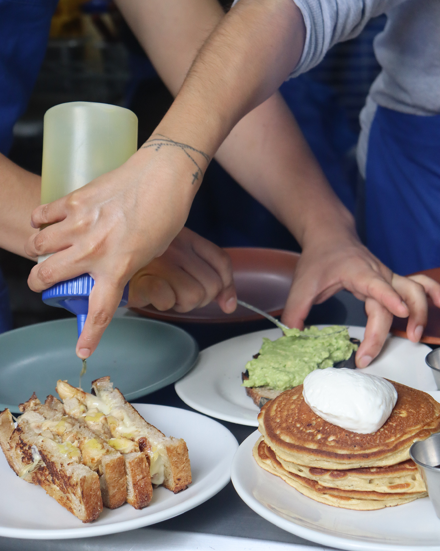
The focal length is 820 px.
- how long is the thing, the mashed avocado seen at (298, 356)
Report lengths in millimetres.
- roughly 105 mm
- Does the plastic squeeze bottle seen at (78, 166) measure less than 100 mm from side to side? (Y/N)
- Y
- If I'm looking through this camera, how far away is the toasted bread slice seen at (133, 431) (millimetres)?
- roughly 608 mm
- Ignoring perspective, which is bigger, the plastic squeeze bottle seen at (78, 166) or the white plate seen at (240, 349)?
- the white plate
